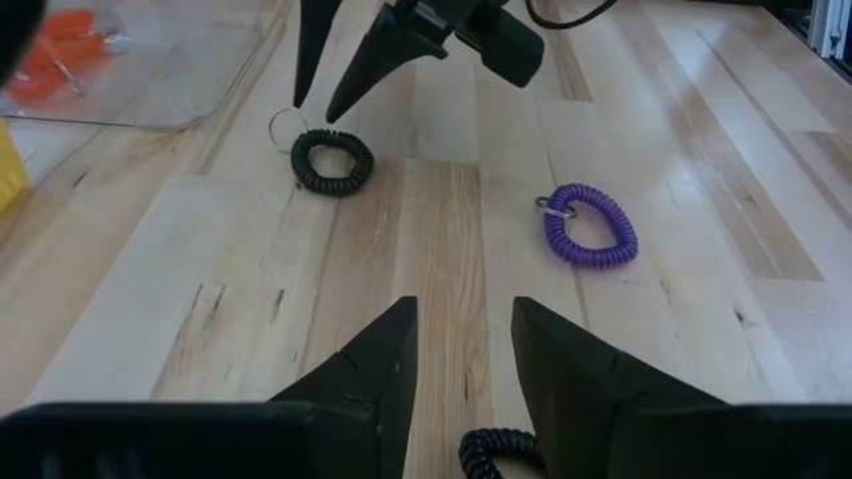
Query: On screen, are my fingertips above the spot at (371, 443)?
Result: yes
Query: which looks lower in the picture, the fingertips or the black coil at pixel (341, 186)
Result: the fingertips
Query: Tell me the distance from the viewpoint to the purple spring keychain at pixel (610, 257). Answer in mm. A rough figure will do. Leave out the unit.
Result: 212
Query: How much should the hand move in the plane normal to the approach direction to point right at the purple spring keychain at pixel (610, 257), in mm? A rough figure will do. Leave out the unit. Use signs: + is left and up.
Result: -79, -23
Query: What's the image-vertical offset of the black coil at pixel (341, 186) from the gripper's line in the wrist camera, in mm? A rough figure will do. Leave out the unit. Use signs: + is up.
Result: 5
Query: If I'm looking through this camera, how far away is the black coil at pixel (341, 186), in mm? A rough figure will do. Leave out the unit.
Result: 233
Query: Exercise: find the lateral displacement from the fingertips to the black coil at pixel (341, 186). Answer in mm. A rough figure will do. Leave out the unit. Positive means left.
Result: 58
